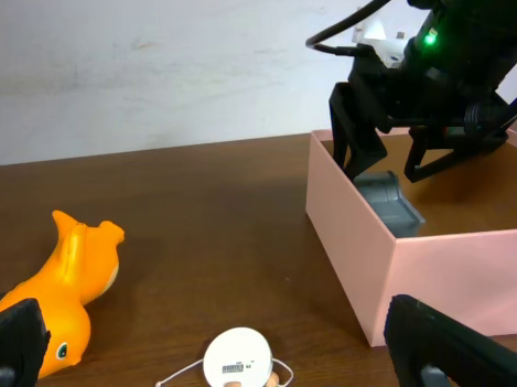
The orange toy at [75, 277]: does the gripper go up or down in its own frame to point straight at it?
down
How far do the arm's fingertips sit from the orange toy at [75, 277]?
0.216 m
